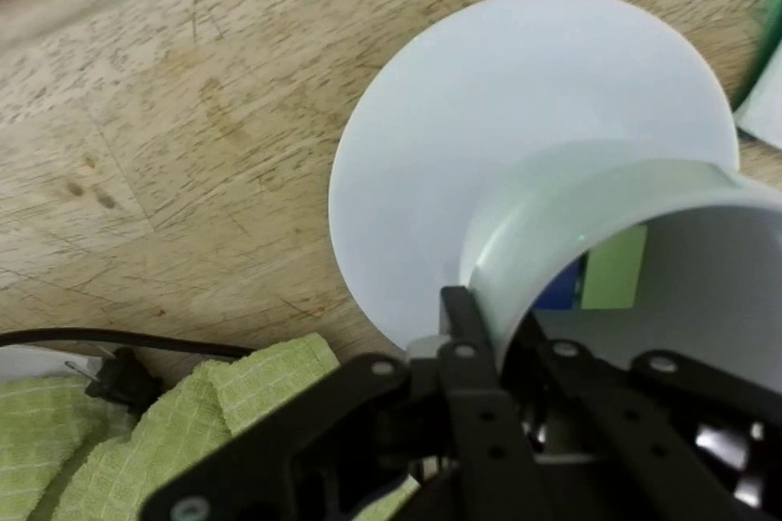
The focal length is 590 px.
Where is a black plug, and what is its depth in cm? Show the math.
Position in the image: (125, 384)
Edge pixels: (102, 365), (146, 409)
Size in the image = √((146 - 102)² + (409 - 365)²) = 62 px
True size ≈ 3.0 cm
Distance = focal length · true size / size in the image = 590 · 3.0 / 62 = 28.5 cm
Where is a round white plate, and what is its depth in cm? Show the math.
Position in the image: (547, 69)
Edge pixels: (330, 235), (686, 40)
Size in the image = √((686 - 330)² + (235 - 40)²) = 406 px
True size ≈ 15.6 cm
Distance = focal length · true size / size in the image = 590 · 15.6 / 406 = 22.7 cm
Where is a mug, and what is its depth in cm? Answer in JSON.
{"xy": [760, 297], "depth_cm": 16.8}
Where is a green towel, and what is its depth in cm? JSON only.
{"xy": [5, 462], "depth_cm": 25.4}
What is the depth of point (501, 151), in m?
0.244
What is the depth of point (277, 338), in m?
0.288
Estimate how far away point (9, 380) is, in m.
0.284
